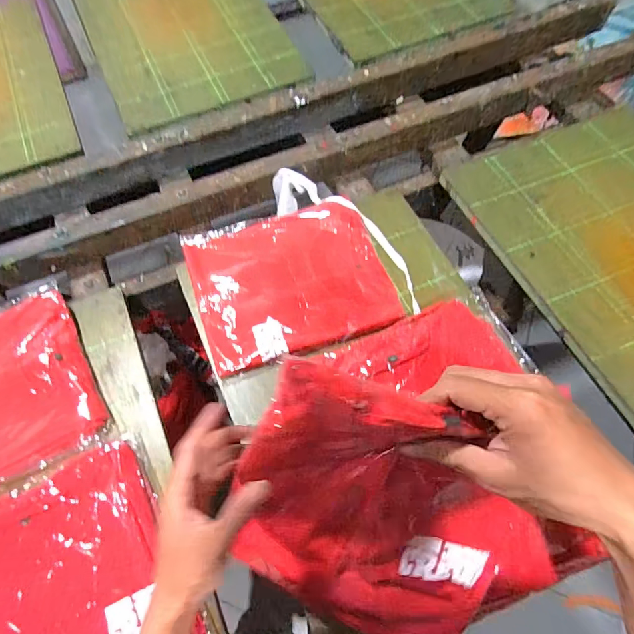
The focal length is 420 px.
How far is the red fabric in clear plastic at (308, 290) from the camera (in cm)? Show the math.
Opposite edges: (197, 308), (377, 253)
Real size ≈ 28.7 cm
Size in the image = √((377 − 197)² + (308 − 253)²) = 188 px
Distance = focal length × real size / size in the image = 420 × 28.7 / 188 = 64.1 cm
